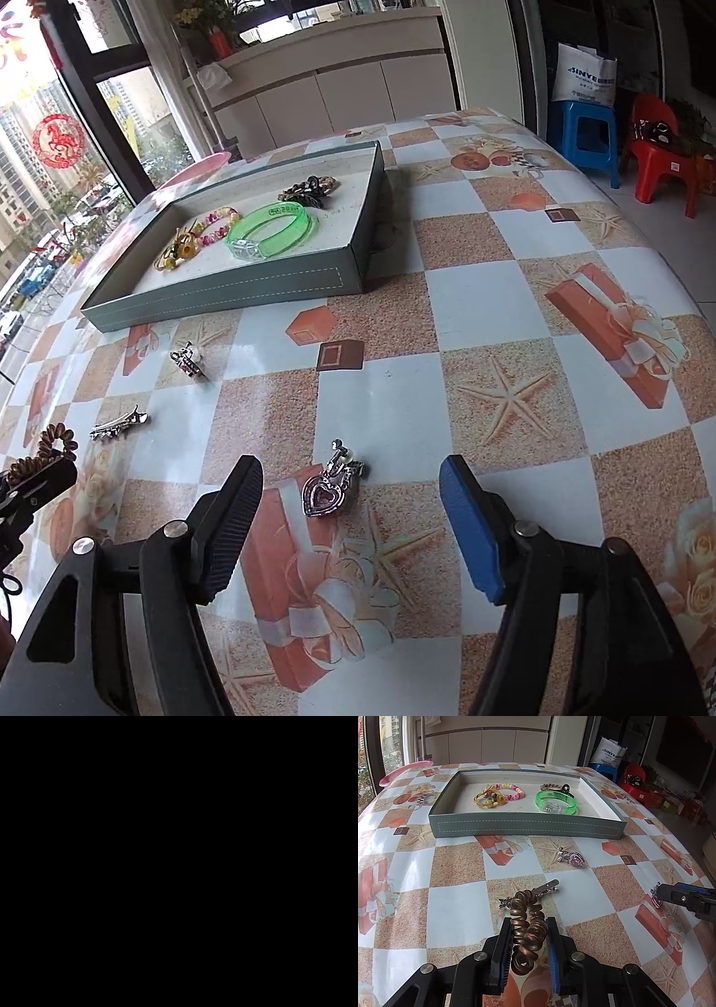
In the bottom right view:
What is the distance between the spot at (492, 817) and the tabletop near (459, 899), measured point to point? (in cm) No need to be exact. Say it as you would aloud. Eleven centimetres
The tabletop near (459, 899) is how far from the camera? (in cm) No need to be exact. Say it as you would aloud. Sixteen centimetres
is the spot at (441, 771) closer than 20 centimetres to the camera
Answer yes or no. No
